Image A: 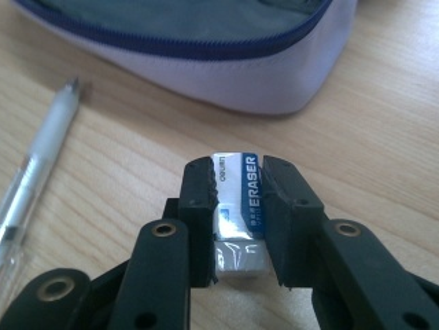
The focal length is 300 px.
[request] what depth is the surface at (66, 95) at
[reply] The depth is 14.3 centimetres.
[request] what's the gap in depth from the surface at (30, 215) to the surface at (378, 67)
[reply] The surface at (378, 67) is 4.1 centimetres farther back.
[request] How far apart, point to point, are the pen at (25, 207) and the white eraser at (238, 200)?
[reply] They're about 8.5 centimetres apart.
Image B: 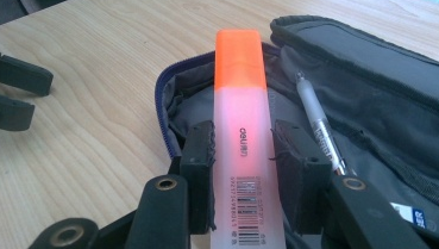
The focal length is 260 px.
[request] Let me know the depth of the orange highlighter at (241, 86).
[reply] The orange highlighter at (241, 86) sits about 11.5 centimetres away.
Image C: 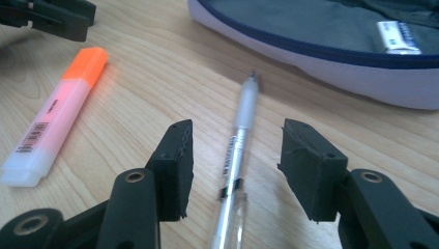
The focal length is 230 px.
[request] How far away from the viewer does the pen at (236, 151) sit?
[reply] Looks like 12.4 centimetres.
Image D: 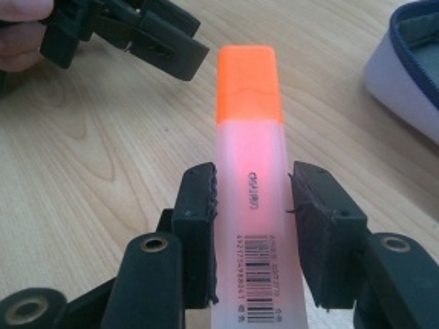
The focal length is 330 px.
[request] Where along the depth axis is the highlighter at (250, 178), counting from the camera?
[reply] It's roughly 8.7 centimetres from the lens.
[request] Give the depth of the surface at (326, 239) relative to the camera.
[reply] About 7.0 centimetres.
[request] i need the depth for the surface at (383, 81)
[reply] That's 17.9 centimetres.
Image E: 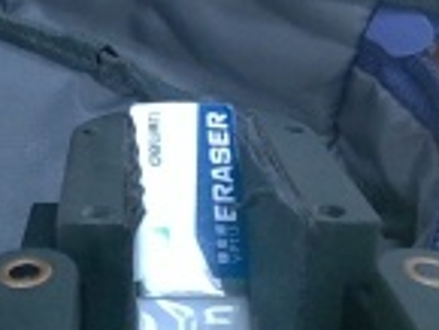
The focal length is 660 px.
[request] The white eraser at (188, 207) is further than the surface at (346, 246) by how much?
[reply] About 2.2 centimetres further away.
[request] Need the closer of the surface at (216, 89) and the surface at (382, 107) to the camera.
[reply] I'd say the surface at (382, 107).
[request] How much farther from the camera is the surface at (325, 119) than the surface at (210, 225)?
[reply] Something like 6.1 centimetres.
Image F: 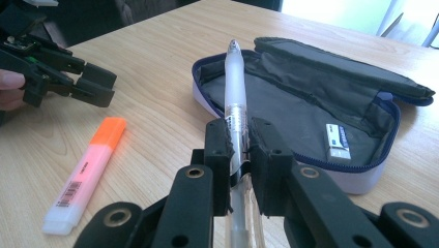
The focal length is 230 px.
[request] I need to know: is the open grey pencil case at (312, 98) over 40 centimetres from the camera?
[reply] No.
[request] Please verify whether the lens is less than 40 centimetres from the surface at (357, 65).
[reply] Yes.
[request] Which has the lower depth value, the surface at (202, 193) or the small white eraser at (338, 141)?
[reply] The closer one is the surface at (202, 193).
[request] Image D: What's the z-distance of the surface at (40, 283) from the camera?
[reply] Roughly 14.3 centimetres from the viewpoint.
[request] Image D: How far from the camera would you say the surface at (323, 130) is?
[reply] Close to 18.8 centimetres.
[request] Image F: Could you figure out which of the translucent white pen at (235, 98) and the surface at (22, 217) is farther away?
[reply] My answer is the surface at (22, 217).
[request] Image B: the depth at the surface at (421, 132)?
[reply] It's about 16.1 centimetres away.
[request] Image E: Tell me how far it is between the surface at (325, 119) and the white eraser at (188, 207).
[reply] roughly 6.8 centimetres
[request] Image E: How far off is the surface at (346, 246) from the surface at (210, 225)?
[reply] Estimated: 2.6 centimetres.
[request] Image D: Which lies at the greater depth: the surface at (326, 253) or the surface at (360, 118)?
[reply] The farther one is the surface at (360, 118).
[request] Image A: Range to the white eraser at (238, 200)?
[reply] Looks like 8.6 centimetres.
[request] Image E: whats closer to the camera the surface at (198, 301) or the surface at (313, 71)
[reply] The surface at (198, 301), by the look of it.
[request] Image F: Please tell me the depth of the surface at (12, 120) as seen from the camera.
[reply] 27.8 centimetres or so.
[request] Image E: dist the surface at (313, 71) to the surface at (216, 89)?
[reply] Looks like 2.7 centimetres.
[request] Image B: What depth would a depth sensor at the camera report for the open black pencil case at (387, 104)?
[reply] Around 17.5 centimetres.
